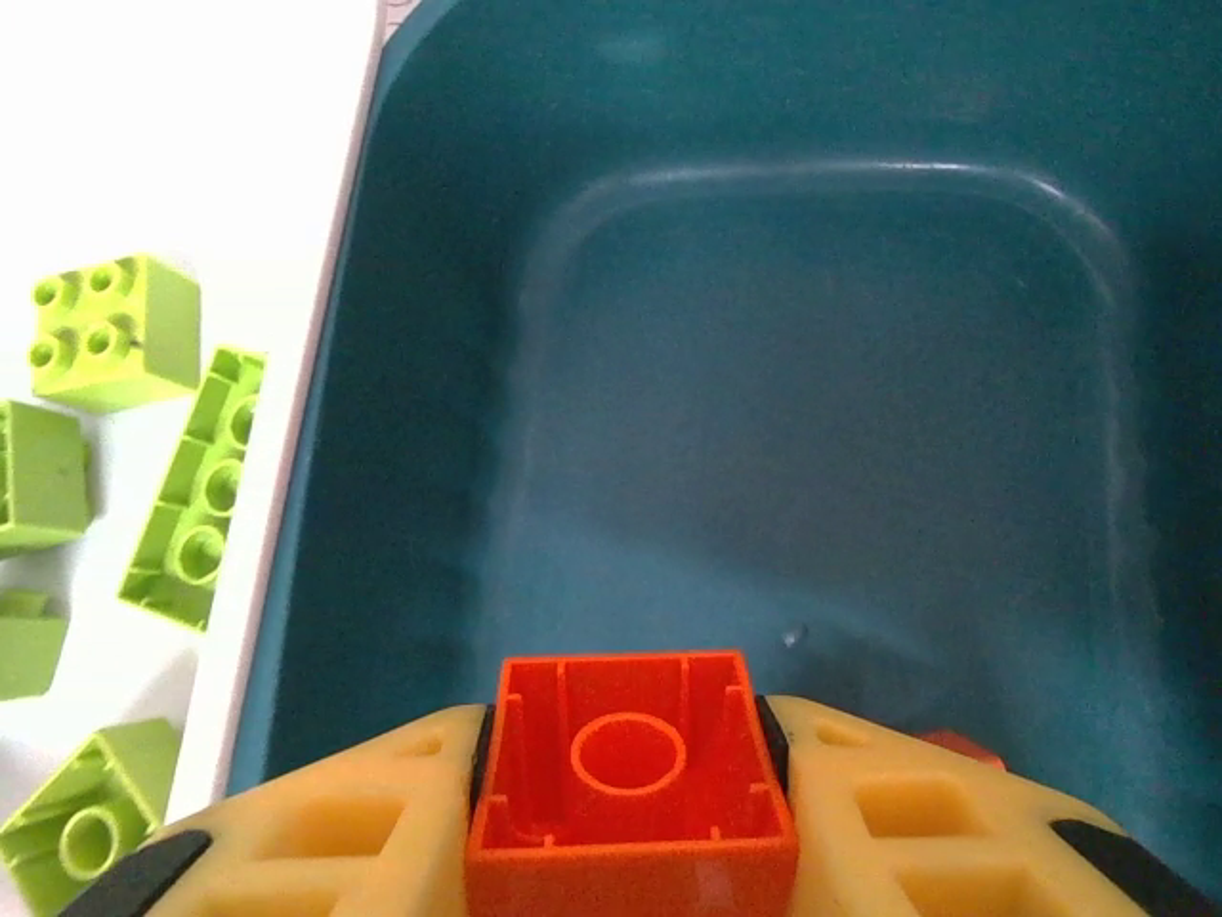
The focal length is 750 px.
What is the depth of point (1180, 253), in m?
0.144
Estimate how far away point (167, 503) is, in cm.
17.0
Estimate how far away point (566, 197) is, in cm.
17.7
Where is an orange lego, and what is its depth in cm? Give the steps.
Pixel: (634, 801)
Edge pixels: (482, 784), (778, 784)
Span in the image = 778 - 482 = 296 px
Actual span ≈ 3.0 cm
Depth = focal length × actual span / span in the image = 750 × 3.0 / 296 = 7.6 cm
